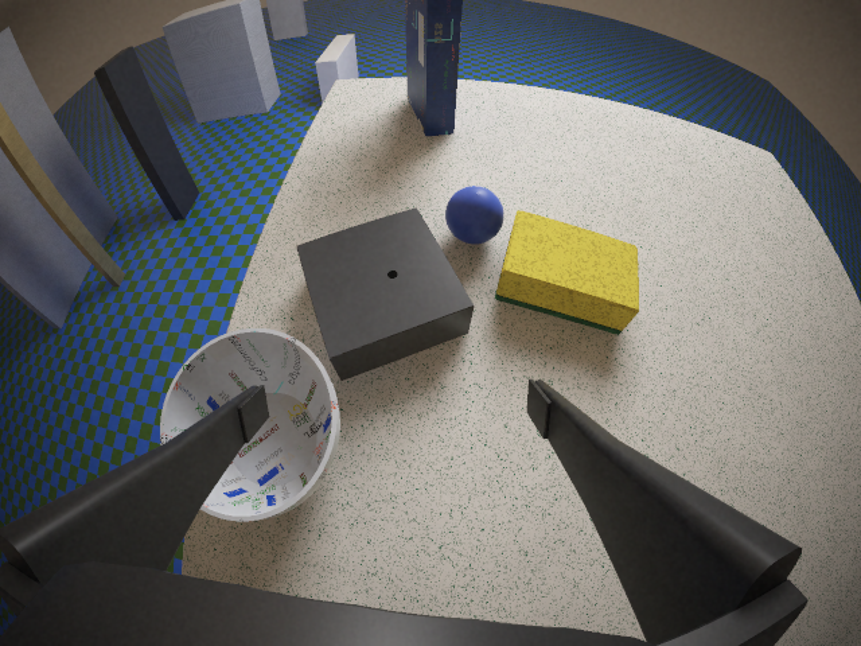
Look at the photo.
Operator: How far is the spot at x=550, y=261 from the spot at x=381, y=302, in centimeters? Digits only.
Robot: 12
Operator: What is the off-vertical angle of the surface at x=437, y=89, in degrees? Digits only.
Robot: 0
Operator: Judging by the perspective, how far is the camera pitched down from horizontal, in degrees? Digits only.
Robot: 61
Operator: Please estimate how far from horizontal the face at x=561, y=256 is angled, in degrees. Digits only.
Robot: 0
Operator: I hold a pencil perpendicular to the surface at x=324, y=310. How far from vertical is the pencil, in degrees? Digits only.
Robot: 0
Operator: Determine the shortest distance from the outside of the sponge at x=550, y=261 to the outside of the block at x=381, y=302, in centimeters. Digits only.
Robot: 3
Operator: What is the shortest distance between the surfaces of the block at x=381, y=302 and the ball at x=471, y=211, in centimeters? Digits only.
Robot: 2
